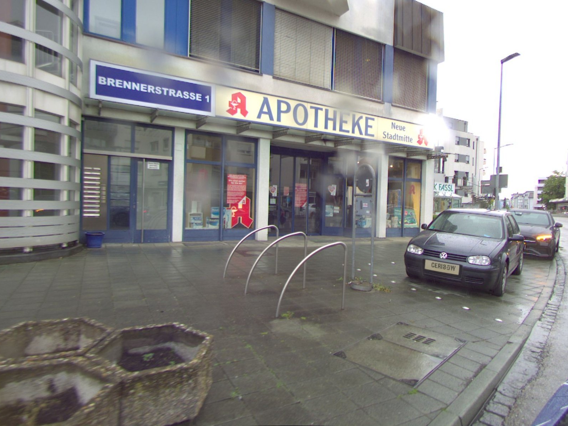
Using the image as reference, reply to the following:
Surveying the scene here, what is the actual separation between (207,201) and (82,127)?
183 inches

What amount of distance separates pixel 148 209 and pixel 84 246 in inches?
111

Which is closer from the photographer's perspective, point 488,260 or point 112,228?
point 488,260

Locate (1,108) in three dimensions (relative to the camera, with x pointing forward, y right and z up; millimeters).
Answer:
(7033, -5533, 1971)

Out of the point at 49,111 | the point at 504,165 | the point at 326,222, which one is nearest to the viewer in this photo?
the point at 49,111

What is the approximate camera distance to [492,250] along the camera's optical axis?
19.9ft

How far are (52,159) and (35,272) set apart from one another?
2.09 metres

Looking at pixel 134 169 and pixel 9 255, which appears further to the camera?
pixel 134 169

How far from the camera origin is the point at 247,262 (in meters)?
7.41

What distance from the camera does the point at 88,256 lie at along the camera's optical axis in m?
7.12

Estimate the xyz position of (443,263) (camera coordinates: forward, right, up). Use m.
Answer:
(6.00, 2.75, -0.84)

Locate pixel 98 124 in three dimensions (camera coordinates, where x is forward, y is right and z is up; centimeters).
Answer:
(974, -507, 234)

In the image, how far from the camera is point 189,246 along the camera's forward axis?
9.07 m

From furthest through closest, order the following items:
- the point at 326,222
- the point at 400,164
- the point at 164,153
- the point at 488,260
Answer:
1. the point at 400,164
2. the point at 326,222
3. the point at 164,153
4. the point at 488,260

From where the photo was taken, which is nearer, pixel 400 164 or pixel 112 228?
pixel 112 228

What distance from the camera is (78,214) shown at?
8574mm

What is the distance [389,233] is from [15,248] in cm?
1136

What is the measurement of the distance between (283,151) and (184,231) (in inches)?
184

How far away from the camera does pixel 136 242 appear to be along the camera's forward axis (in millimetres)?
9141

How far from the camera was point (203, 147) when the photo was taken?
12.2 m

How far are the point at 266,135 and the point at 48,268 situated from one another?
6.64 m

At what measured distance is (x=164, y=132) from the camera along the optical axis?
10334mm

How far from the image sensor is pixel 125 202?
30.1 feet
